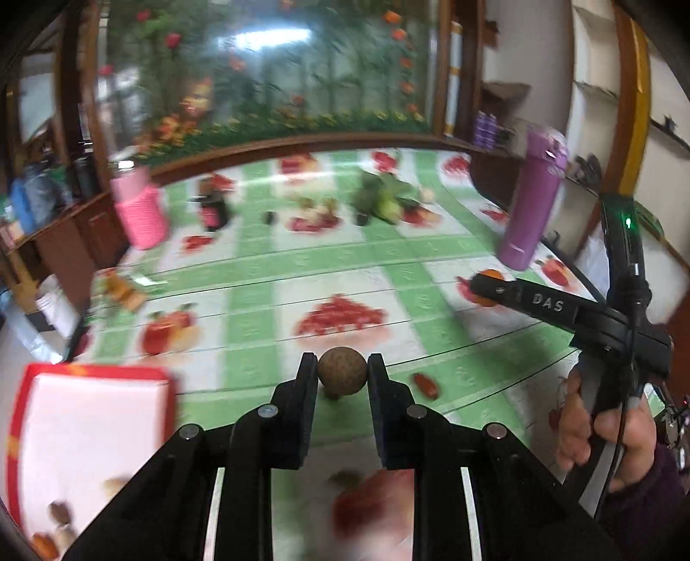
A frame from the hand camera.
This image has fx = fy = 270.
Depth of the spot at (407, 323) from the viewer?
In camera coordinates, the spot at (407, 323) has a depth of 0.271 m.
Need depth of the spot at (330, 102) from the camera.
The estimated depth of the spot at (330, 102) from the camera is 1.070 m.
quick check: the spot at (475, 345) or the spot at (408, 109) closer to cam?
Out of the spot at (475, 345) and the spot at (408, 109), closest to the camera is the spot at (475, 345).
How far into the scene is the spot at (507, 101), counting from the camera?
In this image, the depth of the spot at (507, 101) is roughly 1.075 m.
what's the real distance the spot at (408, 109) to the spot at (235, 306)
The 3D distance between the spot at (408, 109) and the spot at (235, 306) comes to 1.400 m.
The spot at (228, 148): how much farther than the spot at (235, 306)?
The spot at (228, 148) is more remote from the camera than the spot at (235, 306) by 0.753 m.
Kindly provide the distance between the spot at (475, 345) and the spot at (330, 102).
The distance from the spot at (475, 345) to the spot at (330, 102) is 1.301 m.
